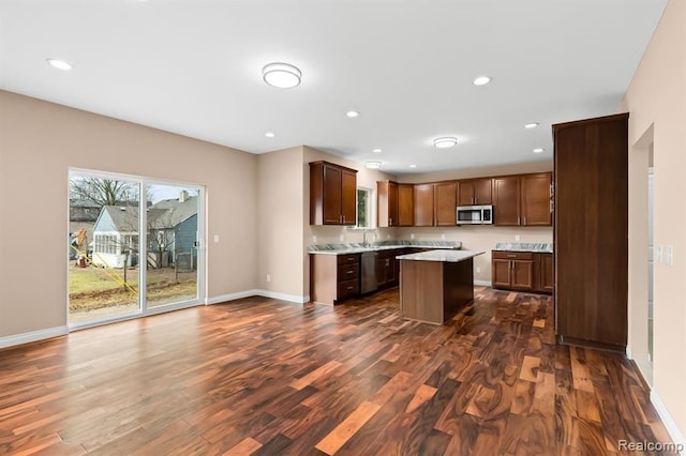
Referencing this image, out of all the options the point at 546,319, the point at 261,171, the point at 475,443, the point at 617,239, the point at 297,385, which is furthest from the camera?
the point at 261,171

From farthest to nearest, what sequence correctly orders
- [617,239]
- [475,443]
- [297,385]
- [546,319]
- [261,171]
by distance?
[261,171] → [546,319] → [617,239] → [297,385] → [475,443]

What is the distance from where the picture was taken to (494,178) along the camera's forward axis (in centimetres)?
690

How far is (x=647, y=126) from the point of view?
249 cm

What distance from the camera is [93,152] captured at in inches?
159

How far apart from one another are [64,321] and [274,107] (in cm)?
356

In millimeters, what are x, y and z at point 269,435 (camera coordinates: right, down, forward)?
(-444, 1255, 1945)

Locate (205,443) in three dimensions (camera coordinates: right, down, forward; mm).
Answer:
(-798, 1252, 1863)

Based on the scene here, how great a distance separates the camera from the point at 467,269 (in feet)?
17.6

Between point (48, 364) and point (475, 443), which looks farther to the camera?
point (48, 364)

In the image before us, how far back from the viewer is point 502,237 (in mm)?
7164

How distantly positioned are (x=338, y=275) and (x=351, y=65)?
339 centimetres

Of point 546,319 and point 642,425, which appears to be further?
point 546,319

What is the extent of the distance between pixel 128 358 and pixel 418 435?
2808 millimetres

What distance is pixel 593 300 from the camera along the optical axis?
3.28m

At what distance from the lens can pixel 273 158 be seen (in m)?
5.93

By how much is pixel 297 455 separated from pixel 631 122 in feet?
12.8

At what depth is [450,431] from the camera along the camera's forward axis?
6.47ft

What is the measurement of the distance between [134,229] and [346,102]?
3500mm

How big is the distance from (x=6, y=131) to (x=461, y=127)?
17.6 ft

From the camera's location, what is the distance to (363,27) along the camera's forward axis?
7.59 ft

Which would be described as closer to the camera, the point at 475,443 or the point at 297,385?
the point at 475,443

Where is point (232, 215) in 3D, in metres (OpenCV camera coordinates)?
(-1.98, -0.22, 5.74)
